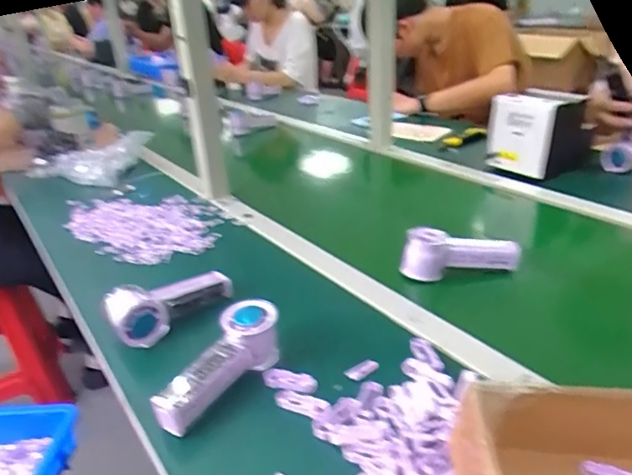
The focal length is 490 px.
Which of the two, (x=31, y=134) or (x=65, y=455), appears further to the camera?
(x=31, y=134)

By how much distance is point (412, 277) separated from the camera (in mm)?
673

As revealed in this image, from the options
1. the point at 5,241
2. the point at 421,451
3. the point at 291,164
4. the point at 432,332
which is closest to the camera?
the point at 421,451

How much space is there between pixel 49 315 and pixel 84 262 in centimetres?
83.0

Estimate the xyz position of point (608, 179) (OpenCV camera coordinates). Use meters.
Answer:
(0.560, -0.111, 0.938)

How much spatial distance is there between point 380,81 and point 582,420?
2.879 feet

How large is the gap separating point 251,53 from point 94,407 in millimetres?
1578

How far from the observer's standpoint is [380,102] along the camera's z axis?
3.706 ft

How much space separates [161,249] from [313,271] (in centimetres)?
25.0

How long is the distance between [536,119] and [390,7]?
374mm

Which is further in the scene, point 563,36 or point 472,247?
point 563,36

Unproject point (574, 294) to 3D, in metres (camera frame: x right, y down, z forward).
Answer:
(0.544, 0.119, 1.032)

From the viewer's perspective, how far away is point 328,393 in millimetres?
489

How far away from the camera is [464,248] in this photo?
65.5 centimetres

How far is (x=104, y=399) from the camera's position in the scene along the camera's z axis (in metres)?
1.405

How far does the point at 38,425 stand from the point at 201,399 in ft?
1.435

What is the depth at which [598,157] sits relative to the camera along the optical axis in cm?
94.3

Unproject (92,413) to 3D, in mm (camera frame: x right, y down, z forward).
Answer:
(-629, 494, 1382)

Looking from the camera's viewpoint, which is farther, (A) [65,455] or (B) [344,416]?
(A) [65,455]

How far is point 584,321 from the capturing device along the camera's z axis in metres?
1.051

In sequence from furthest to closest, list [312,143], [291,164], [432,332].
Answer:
[291,164], [312,143], [432,332]

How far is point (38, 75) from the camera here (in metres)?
2.414

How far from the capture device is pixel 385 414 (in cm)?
45.7
